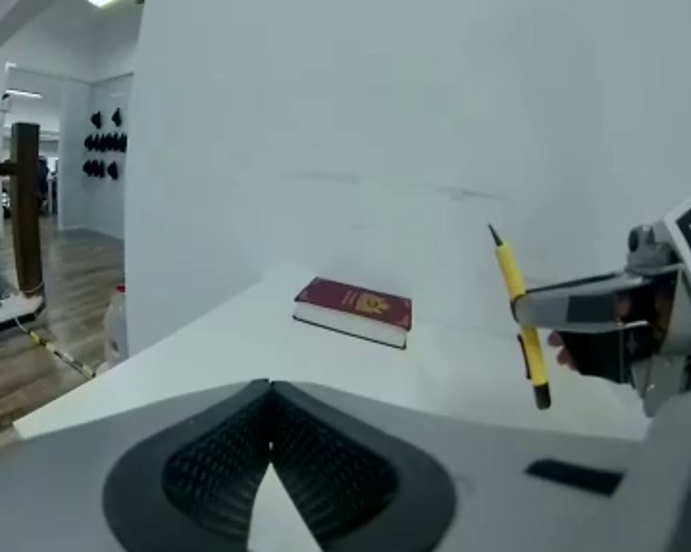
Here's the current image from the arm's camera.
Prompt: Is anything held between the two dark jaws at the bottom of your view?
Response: No, nothing

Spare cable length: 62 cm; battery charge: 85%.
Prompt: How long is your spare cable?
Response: 62 cm

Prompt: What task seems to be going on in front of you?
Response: A gripper on the right seems to be moving a yellow and black pen near a book on a white table.

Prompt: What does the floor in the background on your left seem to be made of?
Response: Wood or wood-look planks

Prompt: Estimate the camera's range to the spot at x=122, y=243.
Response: 316.8 cm.

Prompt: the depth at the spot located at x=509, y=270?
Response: 24.3 cm.

